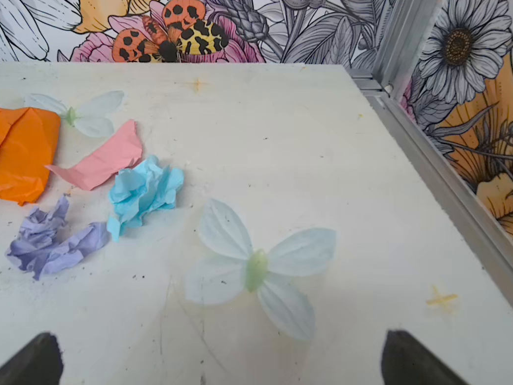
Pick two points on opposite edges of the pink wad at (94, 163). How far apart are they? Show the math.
Physical size ≈ 7.1 cm
Edges: (65, 180), (138, 139)
Size in pixels = √((138 - 65)² + (180 - 139)²) = 84 px
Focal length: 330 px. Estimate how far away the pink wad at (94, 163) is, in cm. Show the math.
Depth = focal length · physical size / size in pixels = 330 · 7.1 / 84 = 27.9 cm
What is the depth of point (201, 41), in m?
0.444
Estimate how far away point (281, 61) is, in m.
0.474
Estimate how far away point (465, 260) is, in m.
0.243
